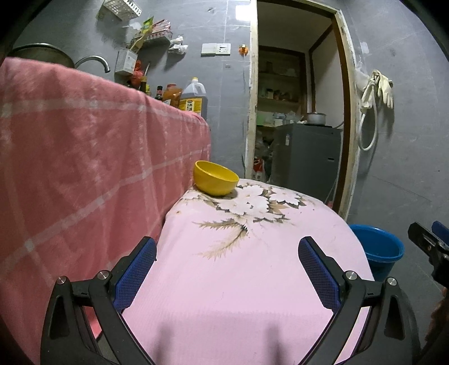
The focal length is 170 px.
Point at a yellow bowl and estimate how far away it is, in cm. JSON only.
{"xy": [215, 178], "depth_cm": 44.7}
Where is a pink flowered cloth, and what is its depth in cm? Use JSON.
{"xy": [241, 269], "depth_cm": 22.6}
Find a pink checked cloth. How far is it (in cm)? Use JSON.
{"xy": [84, 157], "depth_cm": 12.6}
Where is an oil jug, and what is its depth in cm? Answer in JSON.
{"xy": [194, 98], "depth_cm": 72.8}
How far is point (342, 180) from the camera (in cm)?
101.0
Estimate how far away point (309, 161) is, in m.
1.280
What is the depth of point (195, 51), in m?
0.779
